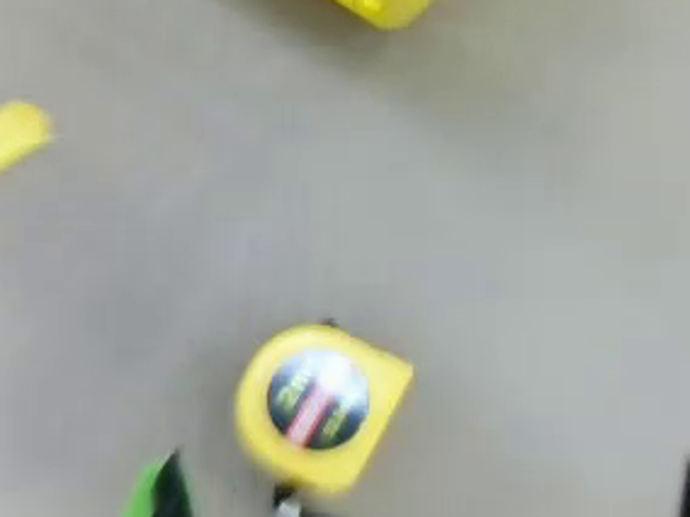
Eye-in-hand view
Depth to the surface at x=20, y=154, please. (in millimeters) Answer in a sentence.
The surface at x=20, y=154 sits about 345 mm away.
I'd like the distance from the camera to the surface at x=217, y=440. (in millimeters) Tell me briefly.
Roughly 349 mm.
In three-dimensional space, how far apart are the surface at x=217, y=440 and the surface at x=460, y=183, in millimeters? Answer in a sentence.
The distance is about 144 mm.
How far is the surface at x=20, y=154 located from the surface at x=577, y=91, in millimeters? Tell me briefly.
Straight line: 236 mm.
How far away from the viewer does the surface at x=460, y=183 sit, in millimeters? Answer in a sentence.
The camera is 361 mm from the surface at x=460, y=183.
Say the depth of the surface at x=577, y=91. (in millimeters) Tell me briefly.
About 366 mm from the camera.
